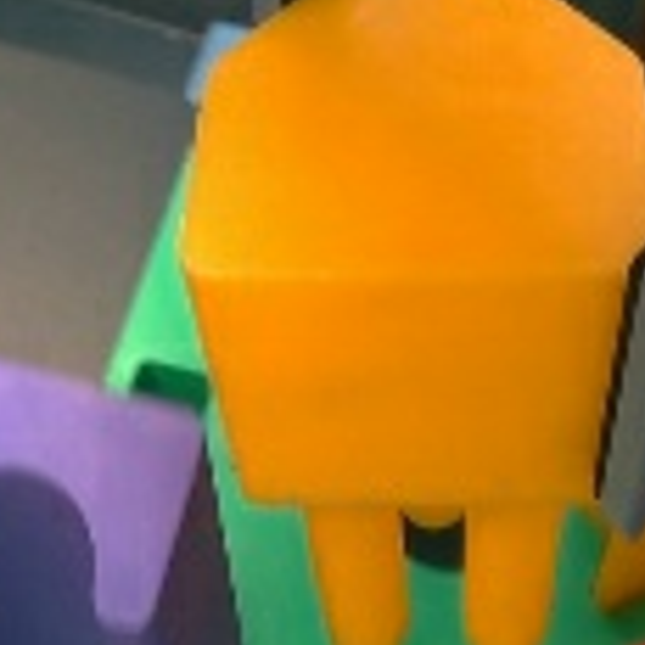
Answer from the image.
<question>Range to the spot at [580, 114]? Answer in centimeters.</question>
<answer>It's 12.0 centimeters away.</answer>
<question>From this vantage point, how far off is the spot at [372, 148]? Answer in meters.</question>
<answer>It's roughly 0.119 meters from the lens.</answer>
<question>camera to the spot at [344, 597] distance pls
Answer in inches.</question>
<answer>6.3 inches from the camera.</answer>
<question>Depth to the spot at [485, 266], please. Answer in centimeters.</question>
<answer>Its depth is about 10.6 centimeters.</answer>
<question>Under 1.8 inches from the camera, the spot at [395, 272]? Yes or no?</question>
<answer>no</answer>
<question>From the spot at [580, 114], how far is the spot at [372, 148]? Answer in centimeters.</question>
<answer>About 2.9 centimeters apart.</answer>
